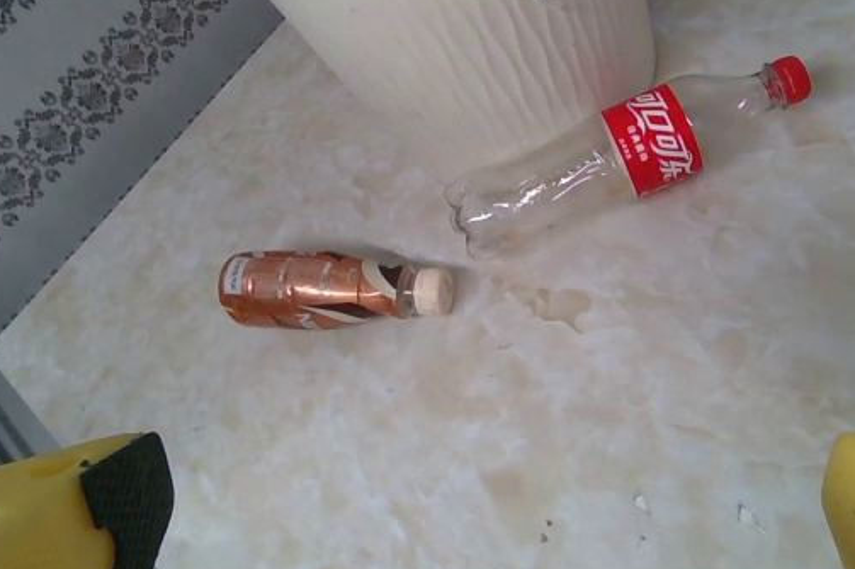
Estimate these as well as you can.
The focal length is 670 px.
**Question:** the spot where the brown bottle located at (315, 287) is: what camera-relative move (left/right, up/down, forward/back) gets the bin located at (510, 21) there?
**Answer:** Left: 5.1 inches, down: 6.1 inches, forward: 3.5 inches.

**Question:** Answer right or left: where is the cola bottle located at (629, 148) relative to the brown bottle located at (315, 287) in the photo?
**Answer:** Right.

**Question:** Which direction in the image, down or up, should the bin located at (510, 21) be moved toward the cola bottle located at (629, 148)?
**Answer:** Down.

